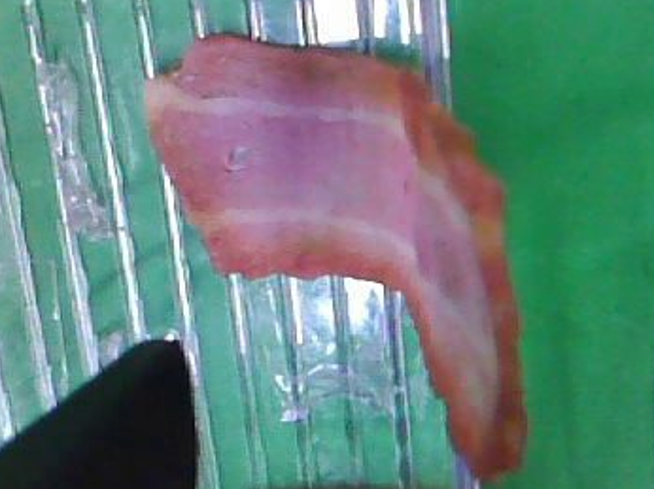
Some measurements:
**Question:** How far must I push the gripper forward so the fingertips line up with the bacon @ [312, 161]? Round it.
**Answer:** 7 centimetres.

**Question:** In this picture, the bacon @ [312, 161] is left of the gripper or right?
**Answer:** Left.

